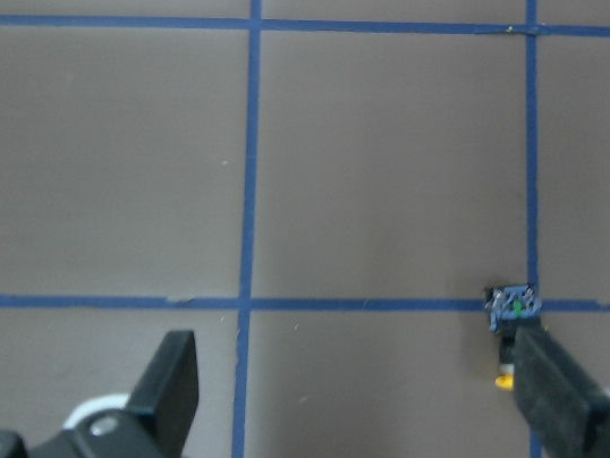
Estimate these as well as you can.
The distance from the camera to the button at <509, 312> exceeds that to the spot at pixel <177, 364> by 29 cm.
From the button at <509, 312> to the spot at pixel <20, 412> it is 40 cm.
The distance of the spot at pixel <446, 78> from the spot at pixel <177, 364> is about 39 cm.
